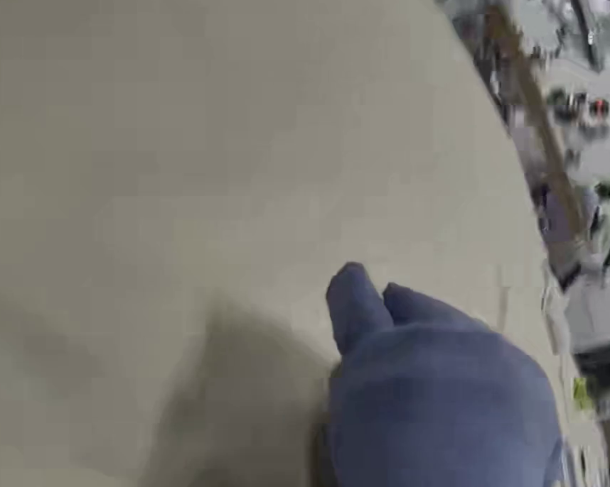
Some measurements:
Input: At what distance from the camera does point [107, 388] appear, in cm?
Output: 10.1 cm
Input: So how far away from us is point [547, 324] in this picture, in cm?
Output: 63.0 cm
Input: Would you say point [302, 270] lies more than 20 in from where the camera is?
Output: no
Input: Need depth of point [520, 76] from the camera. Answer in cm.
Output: 145.8 cm
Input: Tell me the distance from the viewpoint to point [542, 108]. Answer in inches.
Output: 60.7 in
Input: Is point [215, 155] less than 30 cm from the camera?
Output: yes
